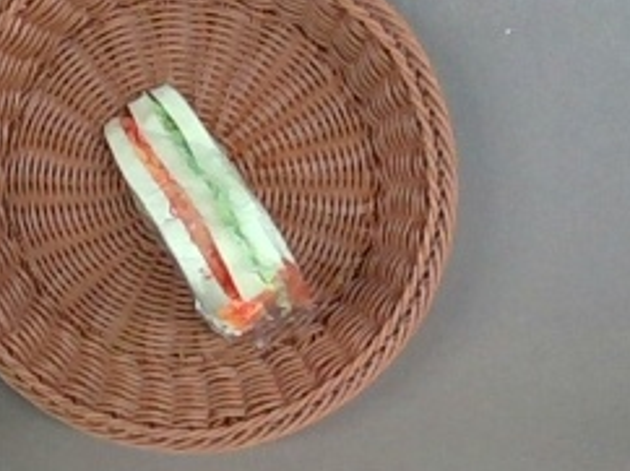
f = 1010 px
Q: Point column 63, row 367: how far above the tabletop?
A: 3.5 cm
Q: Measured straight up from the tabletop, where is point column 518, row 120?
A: 0.0 cm
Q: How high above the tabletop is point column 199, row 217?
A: 9.5 cm
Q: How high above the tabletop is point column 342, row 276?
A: 1.5 cm
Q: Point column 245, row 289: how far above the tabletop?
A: 12.4 cm
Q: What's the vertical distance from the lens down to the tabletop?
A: 60.1 cm
